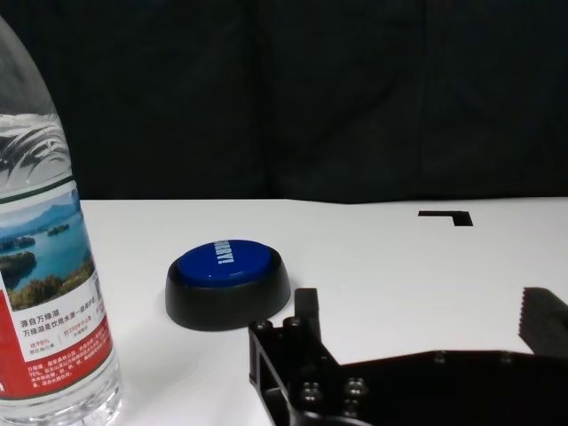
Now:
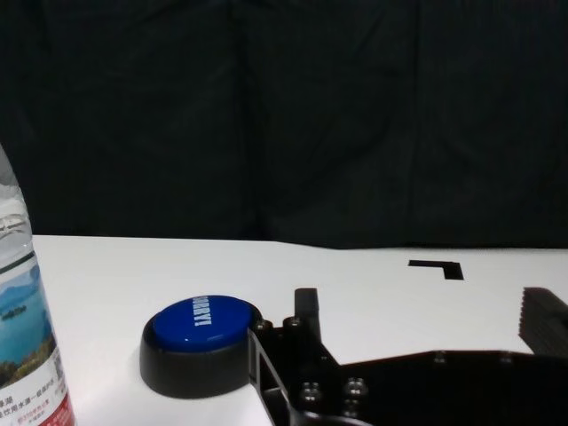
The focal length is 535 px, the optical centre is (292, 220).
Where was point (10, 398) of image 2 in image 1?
[56, 311]
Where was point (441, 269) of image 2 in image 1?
[450, 218]
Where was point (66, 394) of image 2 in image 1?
[105, 315]
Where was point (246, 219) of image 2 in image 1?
[257, 178]
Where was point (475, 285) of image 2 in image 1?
[484, 233]
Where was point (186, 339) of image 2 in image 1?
[210, 275]
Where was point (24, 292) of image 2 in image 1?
[67, 211]
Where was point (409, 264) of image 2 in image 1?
[419, 214]
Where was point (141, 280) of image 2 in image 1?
[159, 235]
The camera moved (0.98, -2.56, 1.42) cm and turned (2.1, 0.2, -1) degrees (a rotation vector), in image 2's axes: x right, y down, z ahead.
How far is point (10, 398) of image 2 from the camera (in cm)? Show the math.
Same point in image 1: (56, 311)
Lens distortion: small
Corrected for the turn = (56, 311) rotated by (-2.1, -0.2, 1) degrees = (50, 327)
Parallax in y = 327 − 398 = -71 px
Pixels from centre = 327 − 220 = 107 px
Depth = (focal length × move down − pixels from centre × move ahead) ÷ parallax = (535 × (-2.56) − 107 × 1.42) ÷ (-71) = (-1369.6 − 151.94) ÷ (-71) = -1521.54 ÷ (-71) = 21.4 cm
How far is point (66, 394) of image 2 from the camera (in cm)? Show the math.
Same point in image 1: (105, 315)
Lens distortion: small
Corrected for the turn = (105, 315) rotated by (-2.1, -0.2, 1) degrees = (100, 332)
Parallax in y = 332 − 394 = -62 px
Pixels from centre = 332 − 220 = 112 px
Depth = (focal length × move down − pixels from centre × move ahead) ÷ parallax = (535 × (-2.56) − 112 × 1.42) ÷ (-62) = (-1369.6 − 159.04) ÷ (-62) = -1528.64 ÷ (-62) = 24.7 cm
